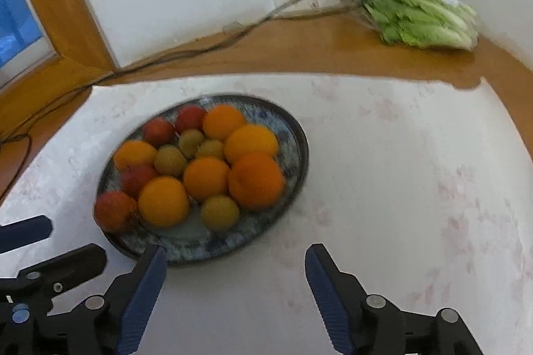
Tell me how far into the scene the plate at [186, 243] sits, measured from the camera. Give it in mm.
175
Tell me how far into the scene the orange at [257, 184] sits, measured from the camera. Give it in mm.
160
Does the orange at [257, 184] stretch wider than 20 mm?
Yes.
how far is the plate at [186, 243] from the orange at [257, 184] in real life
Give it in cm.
6.3
